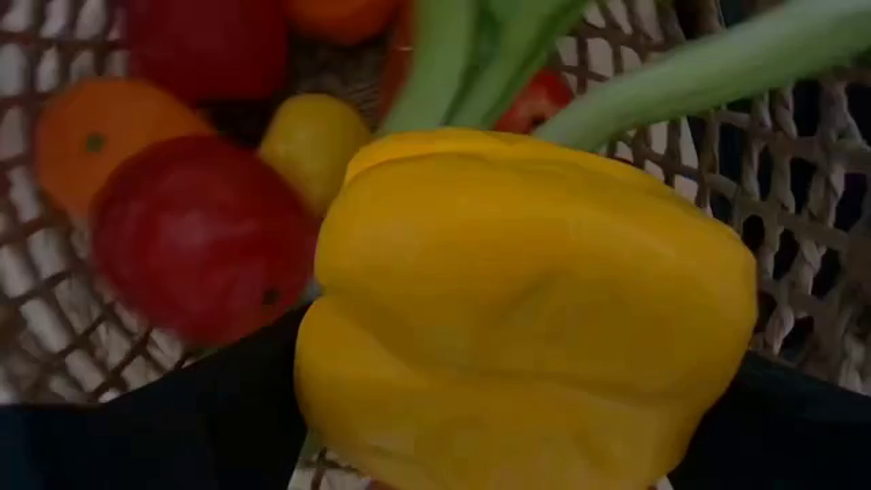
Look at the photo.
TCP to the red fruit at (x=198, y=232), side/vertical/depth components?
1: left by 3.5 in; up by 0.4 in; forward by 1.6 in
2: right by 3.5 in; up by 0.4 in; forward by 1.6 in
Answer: 1
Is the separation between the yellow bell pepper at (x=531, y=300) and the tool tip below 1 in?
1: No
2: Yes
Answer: 1
